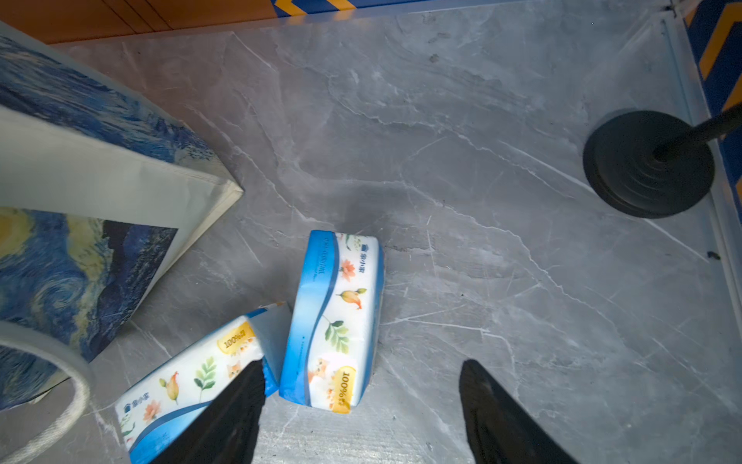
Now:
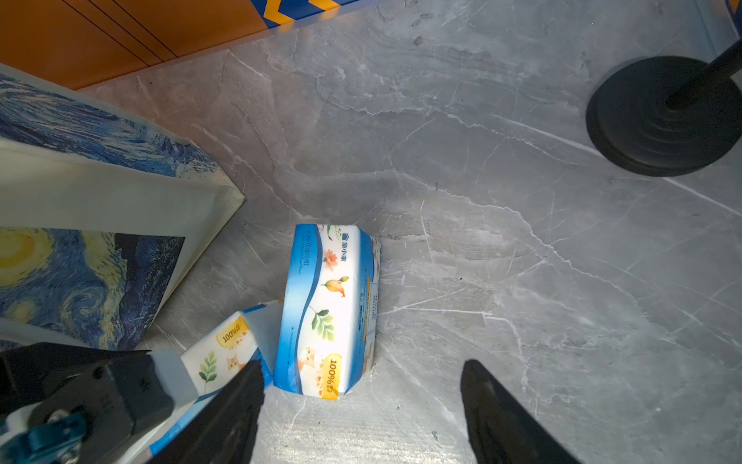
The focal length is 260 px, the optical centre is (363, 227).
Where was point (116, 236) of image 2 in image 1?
[105, 223]
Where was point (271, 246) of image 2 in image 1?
[270, 245]
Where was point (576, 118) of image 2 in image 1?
[575, 155]
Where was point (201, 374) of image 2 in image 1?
[196, 380]
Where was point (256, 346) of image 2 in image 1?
[262, 354]
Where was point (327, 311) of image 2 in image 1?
[342, 322]
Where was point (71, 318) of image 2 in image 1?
[42, 312]
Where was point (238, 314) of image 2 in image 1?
[243, 319]
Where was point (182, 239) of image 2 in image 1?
[175, 231]
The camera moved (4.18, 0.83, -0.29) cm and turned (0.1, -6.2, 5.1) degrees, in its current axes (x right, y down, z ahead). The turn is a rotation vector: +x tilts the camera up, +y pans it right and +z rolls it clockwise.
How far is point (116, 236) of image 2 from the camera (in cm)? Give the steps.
Same point in image 1: (105, 223)
Lens distortion: small
Without the rotation = (105, 223) rotated by (-0.1, 6.2, -5.1) degrees = (156, 243)
Parallax in x = 156 - 116 = 40 px
Pixels from centre = 156 - 363 = -207 px
Depth = (focal length · move right - pixels from centre · move ahead) / parallax = (260 · 4.18 - (-207) · (-0.29)) / 40 = (1086.8 - 60.03) / 40 = 1026.77 / 40 = 25.7 cm
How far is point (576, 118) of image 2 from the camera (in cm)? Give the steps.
Same point in image 1: (575, 155)
Lens distortion: small, but non-square pixels can throw off triangulation
Depth by eye ≈ 28.0 cm
